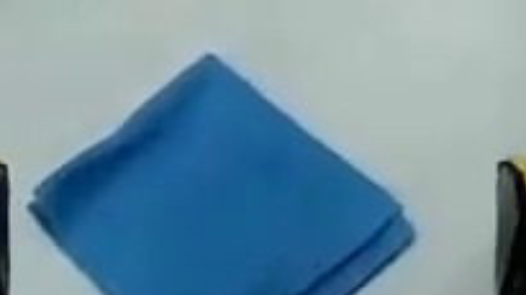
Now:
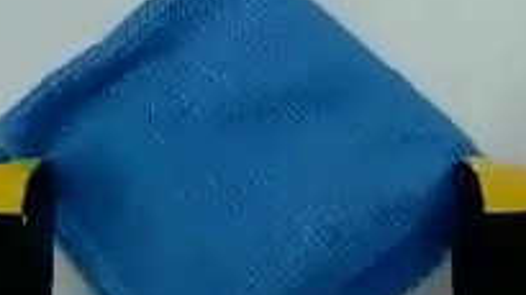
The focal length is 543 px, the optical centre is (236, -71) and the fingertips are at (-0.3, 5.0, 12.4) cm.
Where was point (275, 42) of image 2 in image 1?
[242, 135]
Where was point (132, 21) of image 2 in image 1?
[128, 122]
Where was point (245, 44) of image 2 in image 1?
[218, 138]
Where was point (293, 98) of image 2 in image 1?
[251, 170]
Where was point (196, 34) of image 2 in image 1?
[178, 132]
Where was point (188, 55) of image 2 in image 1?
[173, 147]
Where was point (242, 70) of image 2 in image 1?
[212, 153]
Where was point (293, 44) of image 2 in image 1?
[257, 136]
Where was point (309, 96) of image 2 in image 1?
[263, 167]
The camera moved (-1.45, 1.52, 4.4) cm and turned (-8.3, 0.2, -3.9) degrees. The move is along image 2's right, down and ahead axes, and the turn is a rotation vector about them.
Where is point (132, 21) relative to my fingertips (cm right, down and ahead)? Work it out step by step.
Match in image 1: (128, 122)
Lens distortion: too large to triangulate
Estimated depth ≈ 14.0 cm
Right of the camera = (x - centre x) · depth / focal length = (132 - 236) · 14.0 / 543 = -2.7 cm
Down from the camera = (y - centre y) · depth / focal length = (21 - (-71)) · 14.0 / 543 = 2.4 cm
Offset = (right, down, depth) - fingertips = (-2.7, 2.4, 14.0) - (-0.3, 5.0, 12.4) = (-2.4, -2.6, 1.6) cm
Between the fingers? no
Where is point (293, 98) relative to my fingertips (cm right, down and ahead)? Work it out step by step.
Match in image 1: (251, 170)
Lens distortion: large, but it mostly cancels out here
With the camera's turn undone = (251, 170) rotated by (8.3, -0.2, 3.9) degrees = (235, 81)
Parallax in x = 235 - 293 = -58 px
Pixels from centre = 235 - 236 = -1 px
Depth = (focal length · move right - pixels from centre · move ahead) / parallax = (543 · (-1.45) - (-1) · 4.4) / (-58) = (-787.35 - (-4.4)) / (-58) = -782.95 / (-58) = 13.5 cm
Right of the camera ≈ 1.5 cm
Down from the camera ≈ 4.4 cm
Offset = (right, down, depth) - fingertips = (1.5, 4.4, 13.5) - (-0.3, 5.0, 12.4) = (1.8, -0.6, 1.1) cm
Between the fingers? maybe
